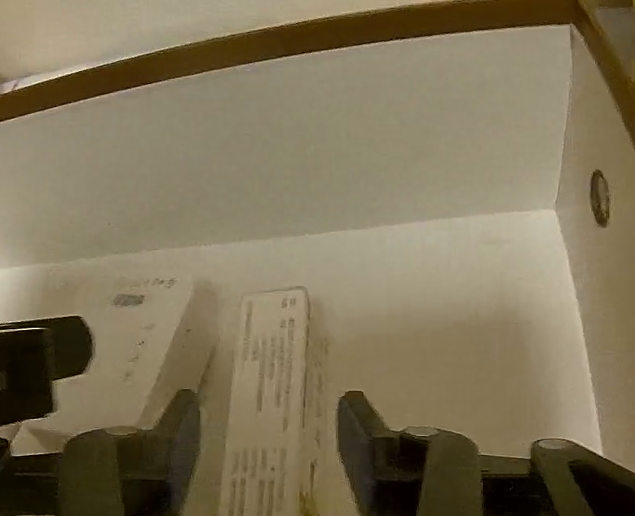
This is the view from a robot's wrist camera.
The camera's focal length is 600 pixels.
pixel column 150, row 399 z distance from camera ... 20.9 cm
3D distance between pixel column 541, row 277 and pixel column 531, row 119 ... 6.9 cm
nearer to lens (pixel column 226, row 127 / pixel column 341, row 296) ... pixel column 226, row 127
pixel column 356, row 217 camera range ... 27.6 cm
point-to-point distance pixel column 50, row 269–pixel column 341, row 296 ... 16.3 cm
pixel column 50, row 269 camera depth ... 31.2 cm
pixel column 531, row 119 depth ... 22.2 cm
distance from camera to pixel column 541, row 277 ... 25.1 cm
